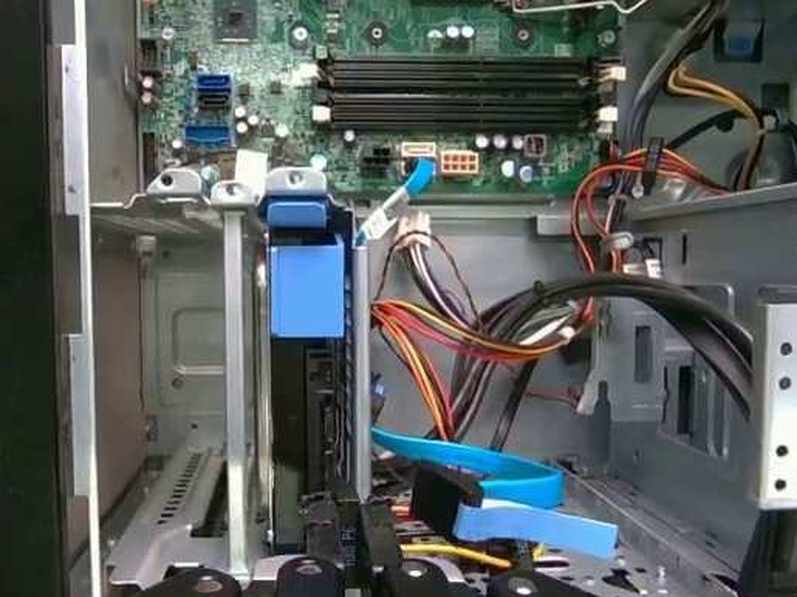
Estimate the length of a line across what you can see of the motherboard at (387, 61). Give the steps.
Actual span: about 23.7 cm
Endpoints: (138, 61), (613, 61)
Span in the image = 613 - 138 = 475 px
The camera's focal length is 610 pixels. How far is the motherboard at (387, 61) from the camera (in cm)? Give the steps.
Depth = focal length * actual span / span in the image = 610 * 23.7 / 475 = 30.4 cm
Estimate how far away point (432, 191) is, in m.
0.317
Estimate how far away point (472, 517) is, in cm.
13.3
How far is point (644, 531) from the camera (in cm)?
23.7
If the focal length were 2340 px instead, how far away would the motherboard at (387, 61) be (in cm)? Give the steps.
Depth = focal length * actual span / span in the image = 2340 * 23.7 / 475 = 116.8 cm
